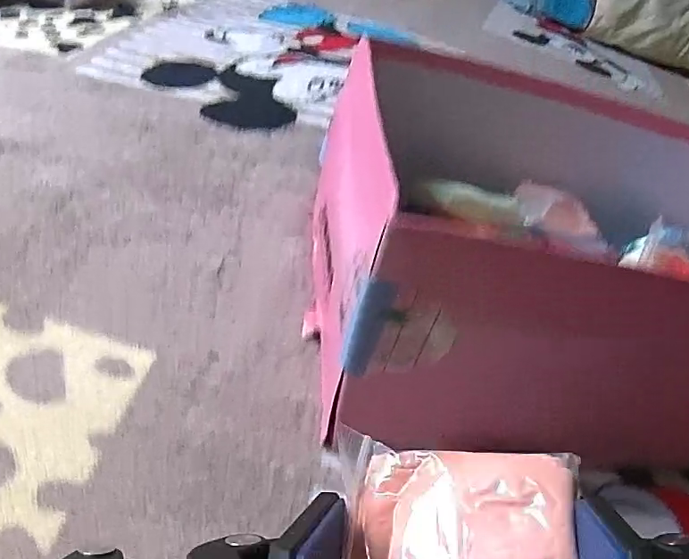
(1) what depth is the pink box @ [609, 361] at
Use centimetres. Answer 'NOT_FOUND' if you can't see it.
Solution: 22.4
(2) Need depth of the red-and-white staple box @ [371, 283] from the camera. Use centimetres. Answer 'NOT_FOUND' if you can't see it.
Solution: NOT_FOUND
